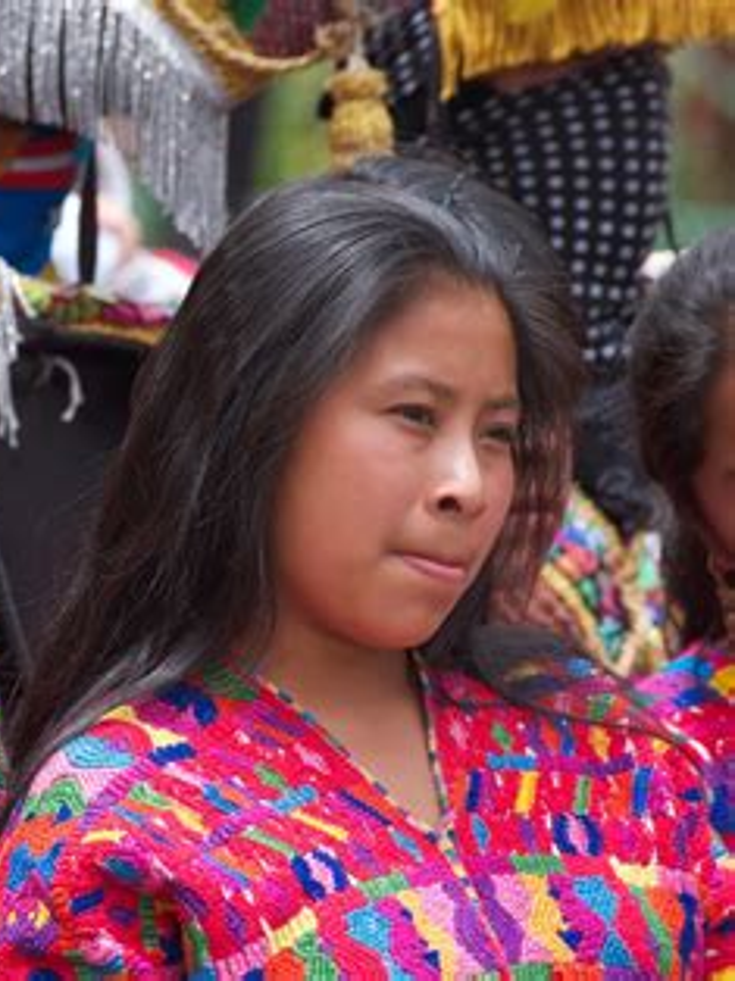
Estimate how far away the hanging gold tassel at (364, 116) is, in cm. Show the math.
Endpoints: (351, 56), (366, 156)
Real span ~ 12.3 cm
Apparent span = sqrt((366 - 351)**2 + (156 - 56)**2) = 101 px
Focal length ~ 6180 px
Depth = focal length * real span / apparent span = 6180 * 12.3 / 101 = 752.6 cm
